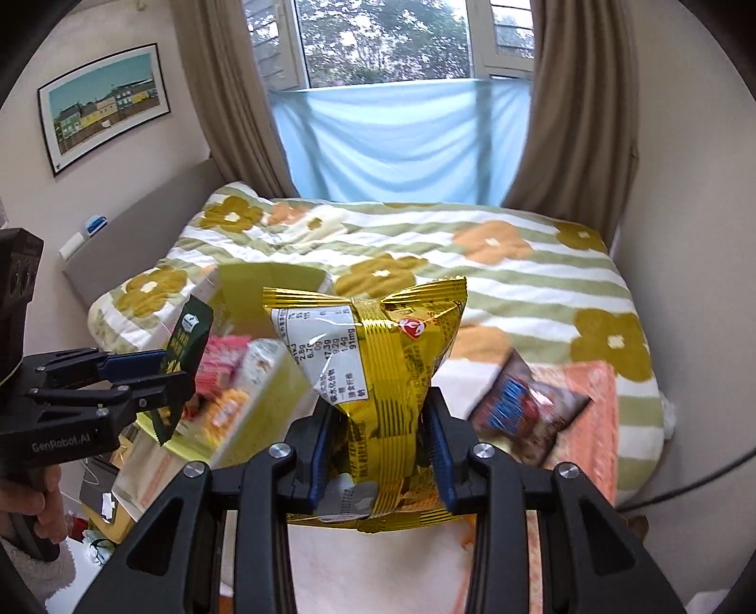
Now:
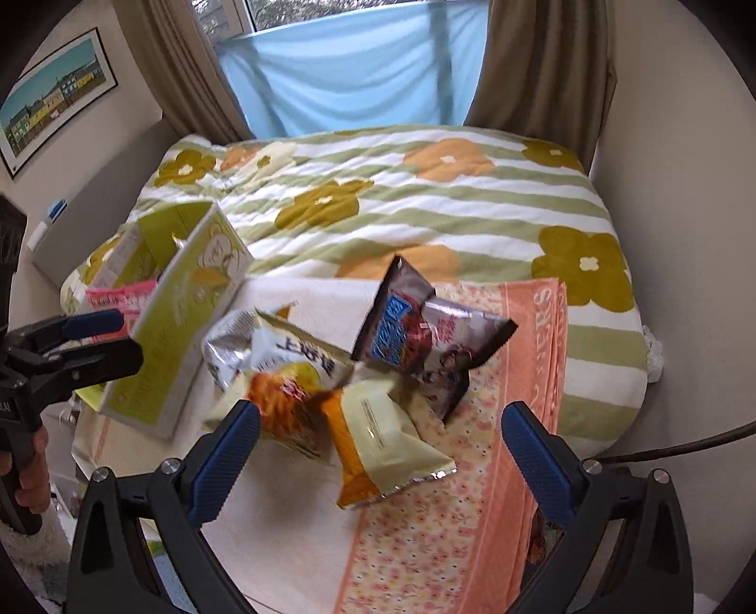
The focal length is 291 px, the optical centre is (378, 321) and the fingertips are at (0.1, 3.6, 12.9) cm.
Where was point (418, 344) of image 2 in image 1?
[530, 416]
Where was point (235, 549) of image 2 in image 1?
[343, 599]
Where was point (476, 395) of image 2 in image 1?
[554, 453]
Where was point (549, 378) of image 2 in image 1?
[607, 437]
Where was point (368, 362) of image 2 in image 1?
[483, 429]
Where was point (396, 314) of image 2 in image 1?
[514, 394]
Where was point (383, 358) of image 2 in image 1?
[502, 427]
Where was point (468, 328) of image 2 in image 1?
[563, 403]
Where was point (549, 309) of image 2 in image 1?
[602, 386]
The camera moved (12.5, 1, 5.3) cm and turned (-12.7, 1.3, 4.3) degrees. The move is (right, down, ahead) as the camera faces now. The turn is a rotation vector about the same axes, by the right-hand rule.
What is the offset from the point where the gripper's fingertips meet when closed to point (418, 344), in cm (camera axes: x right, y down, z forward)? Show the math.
Same point in image 1: (530, 416)
Lens distortion: too large to triangulate
Estimated depth ≈ 22.2 cm
Right of the camera = (x − centre x) × depth / focal length = (418 − 378) × 22.2 / 291 = 3.1 cm
Down from the camera = (y − centre y) × depth / focal length = (344 − 321) × 22.2 / 291 = 1.8 cm
From the fingertips = (right, down, depth) − fingertips = (3.1, 1.8, 22.2) − (0.1, 3.6, 12.9) = (3.0, -1.8, 9.3) cm
If I closed now, would that point be between the fingertips? no
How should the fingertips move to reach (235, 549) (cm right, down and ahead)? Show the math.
Same point in image 1: (343, 599)
Lens distortion: too large to triangulate
Estimated depth ≈ 20.5 cm
Right of the camera ≈ -14.9 cm
Down from the camera ≈ 23.9 cm
From the fingertips = (right, down, depth) − fingertips = (-14.9, 23.9, 20.5) − (0.1, 3.6, 12.9) = (-15.0, 20.3, 7.6) cm
If I closed now, would that point be between the fingertips? no
